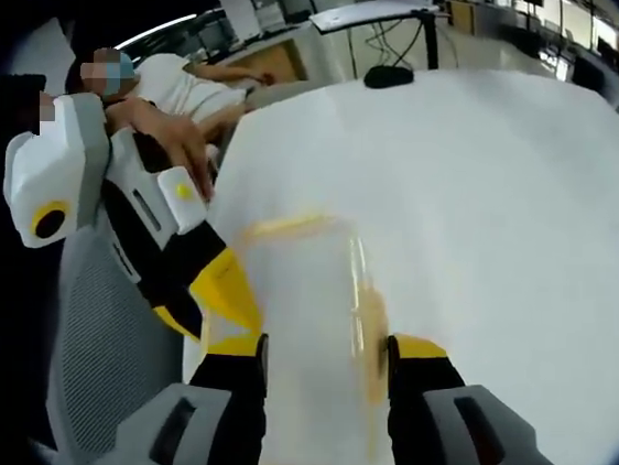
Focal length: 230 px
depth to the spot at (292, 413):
153 millimeters.
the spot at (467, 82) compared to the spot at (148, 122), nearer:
The spot at (148, 122).
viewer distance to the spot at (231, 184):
337 millimeters.
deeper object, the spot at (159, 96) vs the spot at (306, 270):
The spot at (159, 96).
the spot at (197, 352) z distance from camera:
212 millimeters.
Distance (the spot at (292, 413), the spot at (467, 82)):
575 millimeters.
